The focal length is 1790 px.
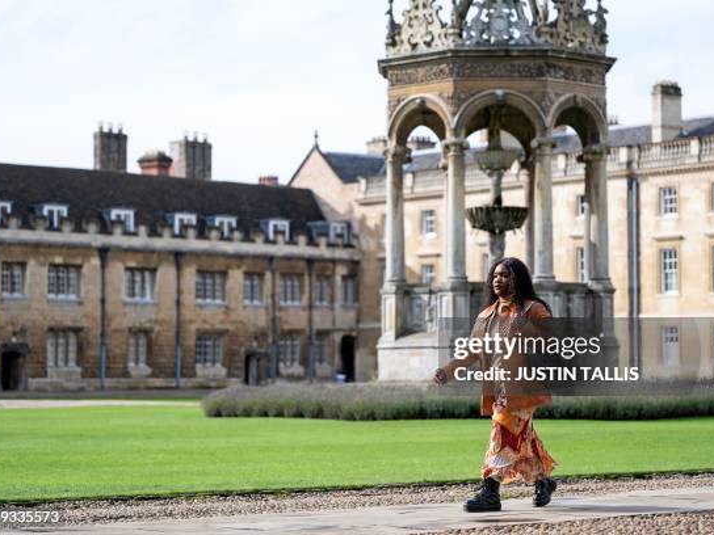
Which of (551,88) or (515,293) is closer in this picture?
(515,293)

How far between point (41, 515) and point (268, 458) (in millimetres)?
8203

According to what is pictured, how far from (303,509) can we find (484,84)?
930 inches

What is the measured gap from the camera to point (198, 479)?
18.6m

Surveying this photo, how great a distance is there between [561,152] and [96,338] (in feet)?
67.7

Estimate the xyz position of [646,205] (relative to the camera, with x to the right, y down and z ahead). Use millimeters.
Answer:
(11475, -2472, 70880)

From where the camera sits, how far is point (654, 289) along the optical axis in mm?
70815

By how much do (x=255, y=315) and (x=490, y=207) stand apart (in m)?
43.6

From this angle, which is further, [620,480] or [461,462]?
[461,462]

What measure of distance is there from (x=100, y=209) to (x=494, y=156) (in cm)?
4014

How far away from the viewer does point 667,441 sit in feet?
84.1

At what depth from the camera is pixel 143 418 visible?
36210 mm

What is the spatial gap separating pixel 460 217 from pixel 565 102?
11.3 feet

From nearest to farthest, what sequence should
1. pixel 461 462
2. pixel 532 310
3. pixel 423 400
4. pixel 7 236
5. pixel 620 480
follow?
1. pixel 532 310
2. pixel 620 480
3. pixel 461 462
4. pixel 423 400
5. pixel 7 236

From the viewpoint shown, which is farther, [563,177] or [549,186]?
[563,177]

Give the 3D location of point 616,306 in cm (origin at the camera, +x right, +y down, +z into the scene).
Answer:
(1036, 155, 7145)

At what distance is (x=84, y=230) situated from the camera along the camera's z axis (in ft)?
242

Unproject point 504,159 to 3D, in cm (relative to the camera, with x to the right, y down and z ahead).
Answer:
(315, -231, 3814)

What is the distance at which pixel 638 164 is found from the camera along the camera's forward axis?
232 ft

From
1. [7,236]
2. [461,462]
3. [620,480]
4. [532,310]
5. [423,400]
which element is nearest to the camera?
[532,310]

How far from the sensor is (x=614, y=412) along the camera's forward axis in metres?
33.2

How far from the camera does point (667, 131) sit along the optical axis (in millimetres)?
71562

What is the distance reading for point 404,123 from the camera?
3881cm
